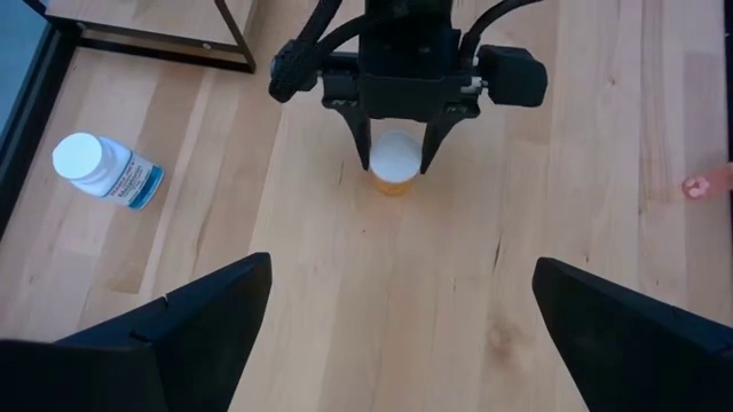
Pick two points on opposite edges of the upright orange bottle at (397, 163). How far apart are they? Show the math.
Real span ≈ 4.2 cm
Opposite edges: (370, 163), (420, 163)
Span in the image = 420 − 370 = 50 px
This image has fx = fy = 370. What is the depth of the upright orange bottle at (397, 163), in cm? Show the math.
Distance from the camera = focal length × real span ÷ span in the image = 370 × 4.2 ÷ 50 = 31.1 cm
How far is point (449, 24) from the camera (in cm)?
21.1
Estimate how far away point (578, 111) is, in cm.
39.3
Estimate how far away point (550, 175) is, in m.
0.378
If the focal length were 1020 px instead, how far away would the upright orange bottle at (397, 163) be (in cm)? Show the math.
Distance from the camera = focal length × real span ÷ span in the image = 1020 × 4.2 ÷ 50 = 85.7 cm
